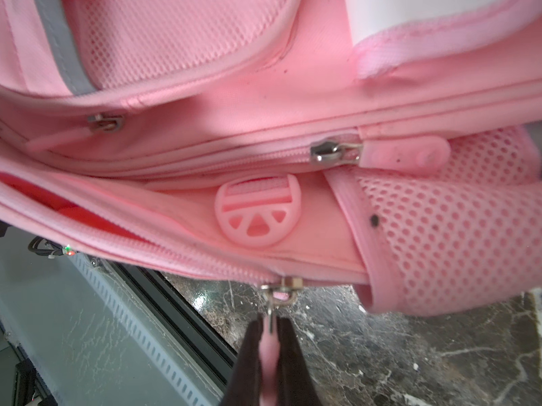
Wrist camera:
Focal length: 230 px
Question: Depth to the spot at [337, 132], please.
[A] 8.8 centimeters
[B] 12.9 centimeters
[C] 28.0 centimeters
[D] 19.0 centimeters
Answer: A

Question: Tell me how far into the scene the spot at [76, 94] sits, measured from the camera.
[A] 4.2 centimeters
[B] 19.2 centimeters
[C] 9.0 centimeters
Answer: C

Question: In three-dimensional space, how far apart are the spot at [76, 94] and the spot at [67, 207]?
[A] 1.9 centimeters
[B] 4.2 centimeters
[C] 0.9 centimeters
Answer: B

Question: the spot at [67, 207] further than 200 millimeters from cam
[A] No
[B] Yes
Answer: A

